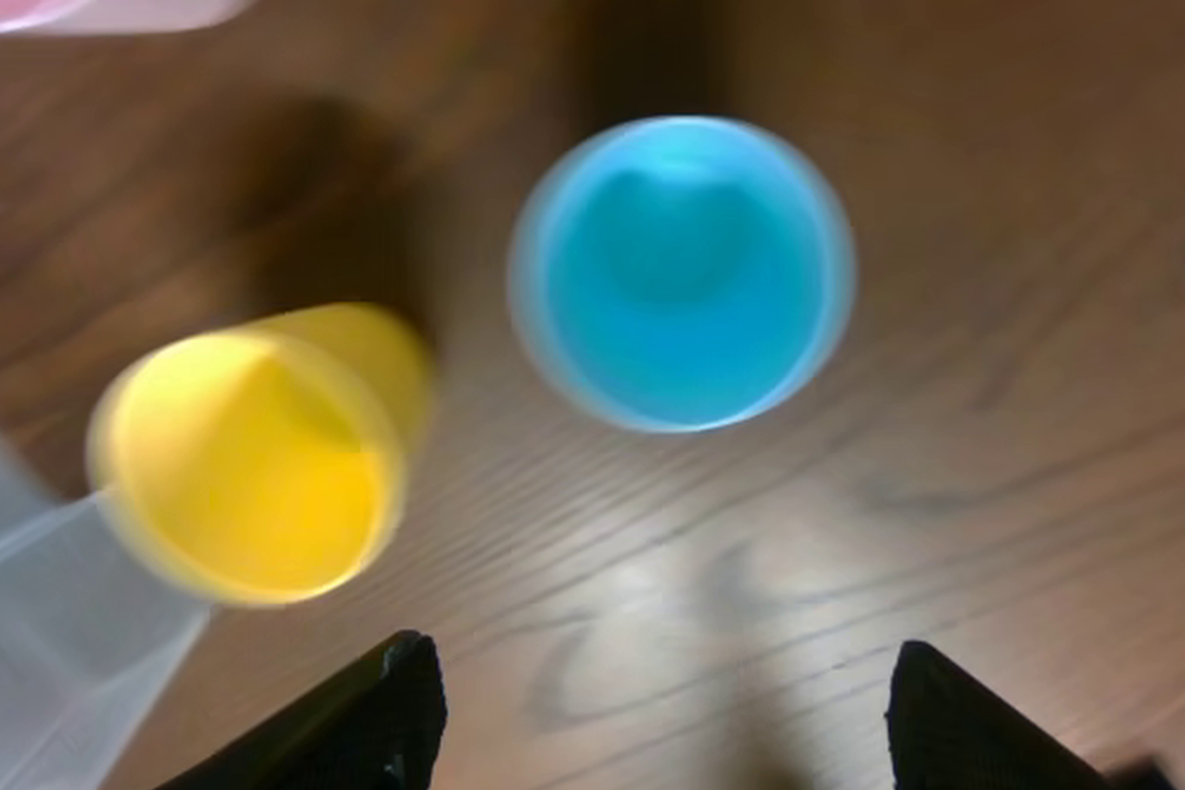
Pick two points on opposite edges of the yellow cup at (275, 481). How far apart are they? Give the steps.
True size ≈ 7.6 cm
Edge pixels: (237, 328), (304, 598)
Size in pixels = √((304 − 237)² + (598 − 328)²) = 278 px
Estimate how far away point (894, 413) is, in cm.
28.4
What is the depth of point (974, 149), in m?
0.252
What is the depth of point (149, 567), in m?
0.300
